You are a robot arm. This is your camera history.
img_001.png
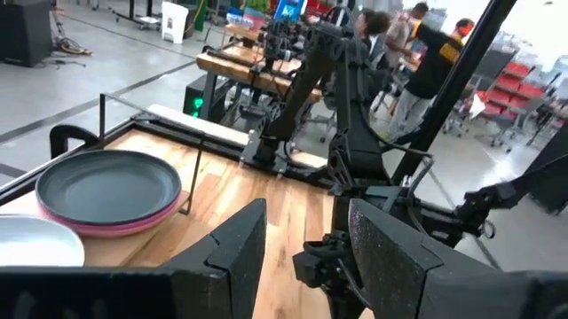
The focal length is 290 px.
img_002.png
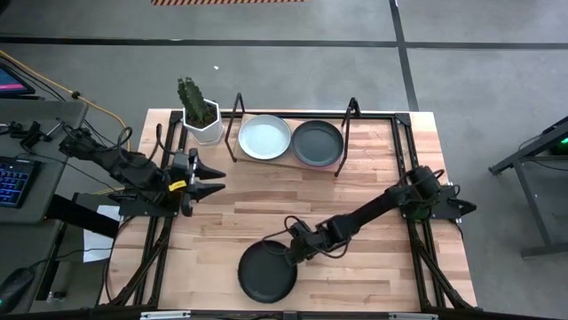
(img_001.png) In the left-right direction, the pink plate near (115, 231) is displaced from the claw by 24.6 cm to the left.
